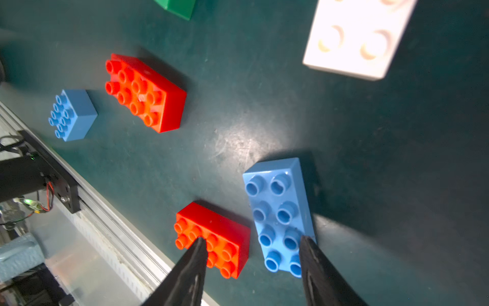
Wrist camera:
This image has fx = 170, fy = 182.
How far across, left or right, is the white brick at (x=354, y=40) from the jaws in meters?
About 0.040 m to the right, I think.
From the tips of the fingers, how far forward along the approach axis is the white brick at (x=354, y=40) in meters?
0.021 m from the fingertips.
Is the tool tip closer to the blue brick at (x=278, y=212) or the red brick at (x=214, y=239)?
The blue brick is the closer one.
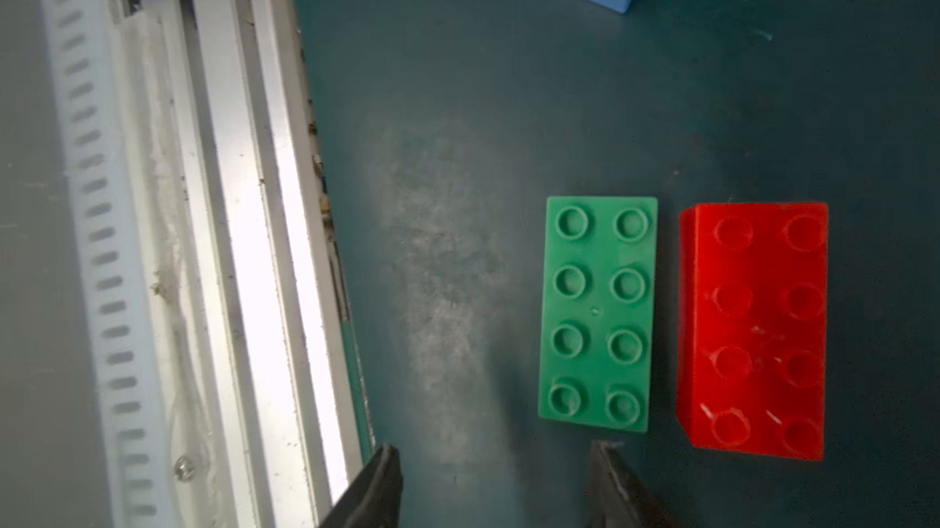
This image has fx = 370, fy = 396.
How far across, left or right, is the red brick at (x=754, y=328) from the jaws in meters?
About 0.066 m to the right, I think.
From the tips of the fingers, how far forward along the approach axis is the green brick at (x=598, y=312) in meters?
0.030 m from the fingertips.
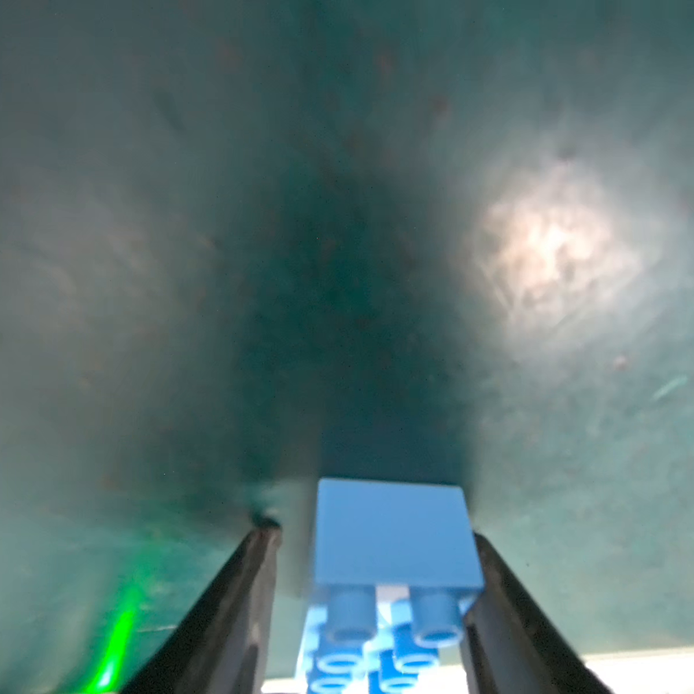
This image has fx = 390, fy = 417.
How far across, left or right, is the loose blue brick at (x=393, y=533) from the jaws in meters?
About 0.005 m to the right, I think.
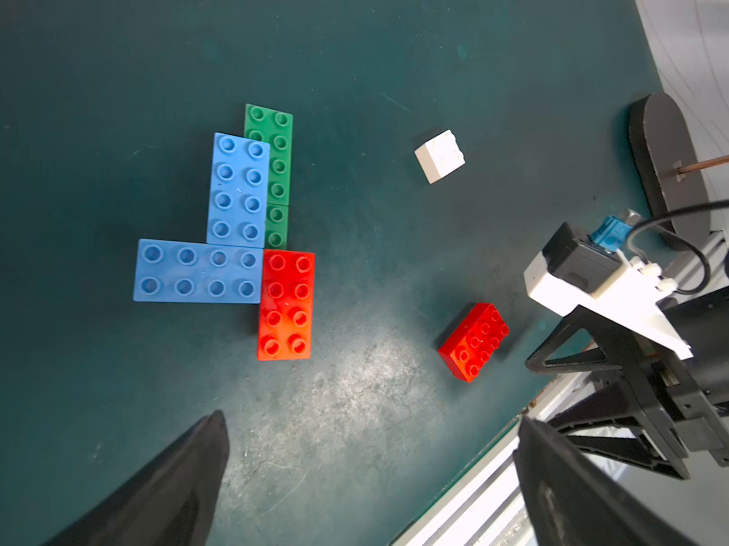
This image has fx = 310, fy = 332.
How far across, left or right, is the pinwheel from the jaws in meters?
About 0.077 m to the left, I think.
